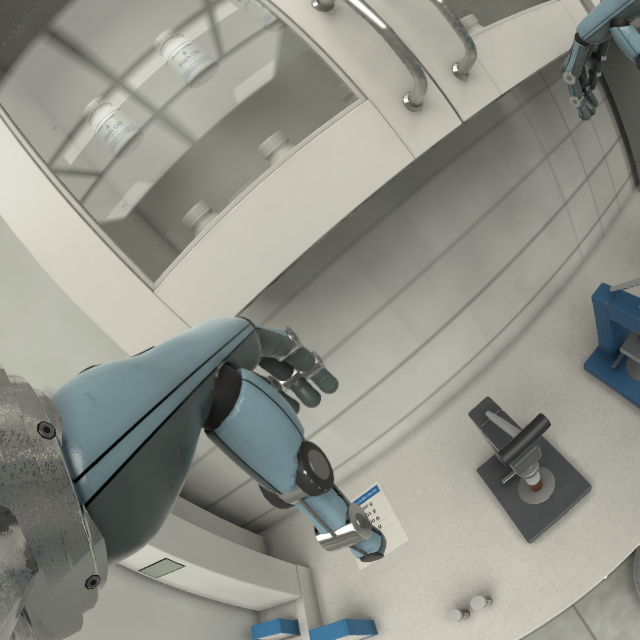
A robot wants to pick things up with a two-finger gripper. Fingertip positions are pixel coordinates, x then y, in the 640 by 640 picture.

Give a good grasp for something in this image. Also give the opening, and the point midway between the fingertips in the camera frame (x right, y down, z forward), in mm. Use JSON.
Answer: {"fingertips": [[480, 613], [483, 590]], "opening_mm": 49, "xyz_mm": [295, 513, 359]}

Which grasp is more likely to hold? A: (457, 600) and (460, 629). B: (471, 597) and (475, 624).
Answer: A

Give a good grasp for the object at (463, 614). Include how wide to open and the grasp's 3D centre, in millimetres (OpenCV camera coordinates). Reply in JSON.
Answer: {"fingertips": [[458, 626], [459, 603]], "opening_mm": 48, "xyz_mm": [257, 546, 364]}

